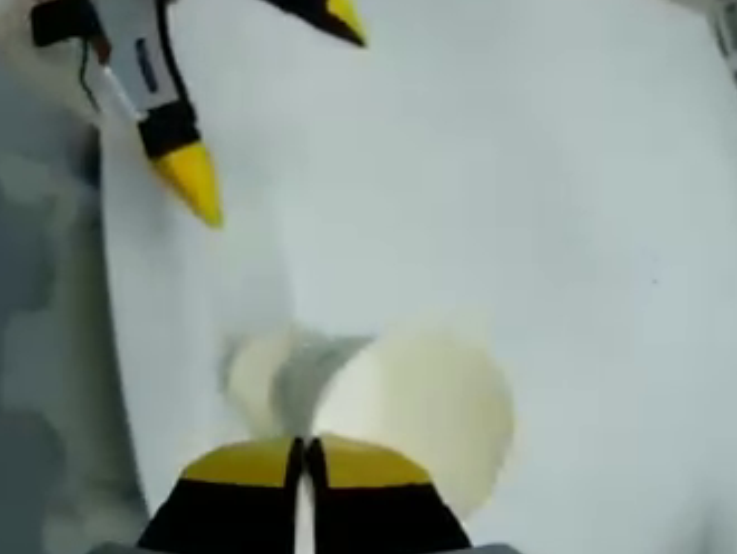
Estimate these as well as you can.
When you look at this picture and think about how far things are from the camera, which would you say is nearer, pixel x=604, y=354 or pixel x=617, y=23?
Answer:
Pixel x=604, y=354
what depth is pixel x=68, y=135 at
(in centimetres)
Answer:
30.3cm
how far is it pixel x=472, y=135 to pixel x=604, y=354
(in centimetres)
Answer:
28.2cm
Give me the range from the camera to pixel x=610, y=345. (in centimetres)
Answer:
48.8cm
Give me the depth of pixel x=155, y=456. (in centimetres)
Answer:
31.6cm
